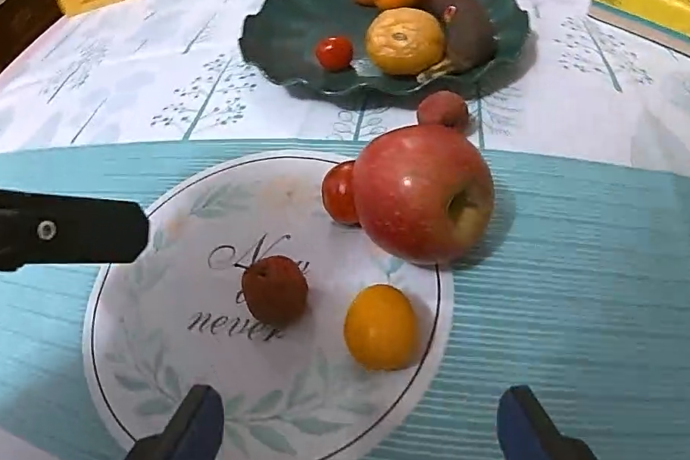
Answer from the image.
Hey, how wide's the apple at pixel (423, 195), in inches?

I'd put it at 2.5 in.

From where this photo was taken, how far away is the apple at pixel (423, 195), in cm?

About 18.3 cm.

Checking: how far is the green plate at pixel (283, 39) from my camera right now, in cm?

About 36.1 cm from the camera.

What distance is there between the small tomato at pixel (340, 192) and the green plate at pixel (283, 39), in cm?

21.3 cm

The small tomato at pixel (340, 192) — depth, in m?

The small tomato at pixel (340, 192) sits about 0.231 m away.

